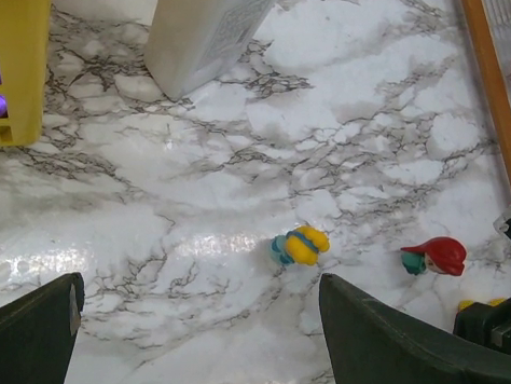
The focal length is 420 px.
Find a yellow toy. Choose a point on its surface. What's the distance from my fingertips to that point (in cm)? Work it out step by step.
Where the fingertips would meet: pixel (199, 284), depth ~ 14.9 cm
Yellow toy: pixel (302, 246), depth ~ 32.1 cm
Forward = object depth - fingertip depth = 32.1 - 14.9 = 17.2 cm
Right of the fingertips ~ 7.1 cm
Down from the fingertips ~ -0.7 cm
Distance = sqrt(forward**2 + right**2 + down**2) = sqrt(17.2**2 + 7.1**2 + (-0.7)**2) = 18.6 cm
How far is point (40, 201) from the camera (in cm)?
31.4
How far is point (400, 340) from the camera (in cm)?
8.7
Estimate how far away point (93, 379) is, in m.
0.305
